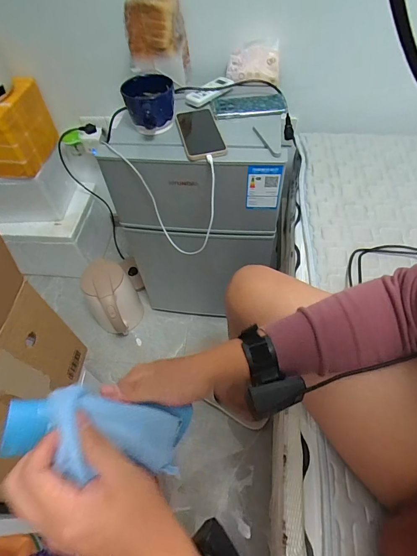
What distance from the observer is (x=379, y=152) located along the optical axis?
2.815ft

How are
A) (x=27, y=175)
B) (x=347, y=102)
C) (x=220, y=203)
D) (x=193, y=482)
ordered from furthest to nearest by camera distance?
(x=347, y=102), (x=27, y=175), (x=193, y=482), (x=220, y=203)

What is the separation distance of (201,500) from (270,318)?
24.89 inches

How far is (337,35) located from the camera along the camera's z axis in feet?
2.605

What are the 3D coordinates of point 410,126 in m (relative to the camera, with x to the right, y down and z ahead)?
(0.765, -0.573, 1.236)

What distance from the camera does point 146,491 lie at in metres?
0.286

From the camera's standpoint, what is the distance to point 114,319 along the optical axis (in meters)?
0.966

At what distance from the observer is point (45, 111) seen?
3.405 ft

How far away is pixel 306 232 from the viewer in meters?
0.709

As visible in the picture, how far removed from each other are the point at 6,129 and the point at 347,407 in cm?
101.4

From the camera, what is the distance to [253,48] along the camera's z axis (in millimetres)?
774

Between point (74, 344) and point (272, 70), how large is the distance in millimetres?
766

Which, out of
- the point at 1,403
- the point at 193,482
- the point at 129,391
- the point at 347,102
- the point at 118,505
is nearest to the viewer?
the point at 118,505

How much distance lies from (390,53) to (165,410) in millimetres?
1098

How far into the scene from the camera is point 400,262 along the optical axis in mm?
655

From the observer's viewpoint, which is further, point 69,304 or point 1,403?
point 69,304

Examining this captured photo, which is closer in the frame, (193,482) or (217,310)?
(193,482)

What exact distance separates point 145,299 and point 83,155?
545 mm

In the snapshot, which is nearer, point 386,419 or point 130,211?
point 386,419

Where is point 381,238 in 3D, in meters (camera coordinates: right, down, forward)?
(0.365, -0.083, 0.686)

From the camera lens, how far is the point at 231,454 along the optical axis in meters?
0.905

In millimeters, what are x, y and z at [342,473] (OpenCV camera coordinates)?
(191, 279, 466)

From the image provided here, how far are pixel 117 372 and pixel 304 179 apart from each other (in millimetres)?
809
